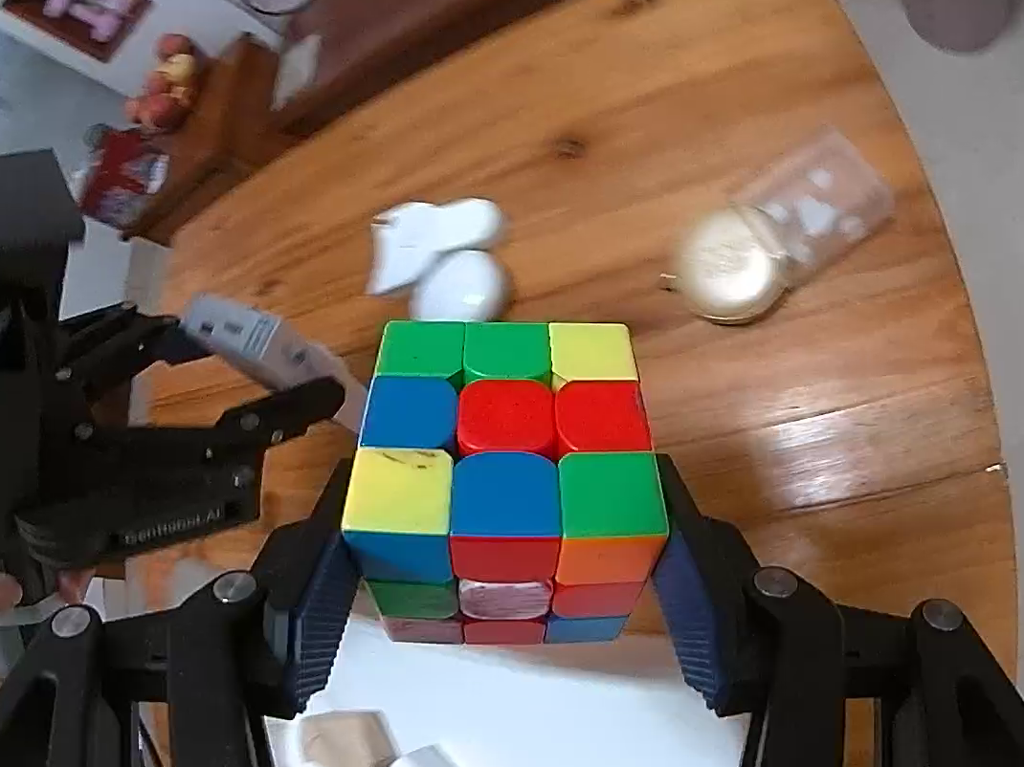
1. Confirm or deny: the multicoloured puzzle cube is wider than 2 cm. Yes or no?
Yes.
2. Compute the depth of the multicoloured puzzle cube in camera coordinates. (in cm)
10.2 cm.
3. how far away is the white tray from the camera in this shot
(in cm)
21.8 cm.
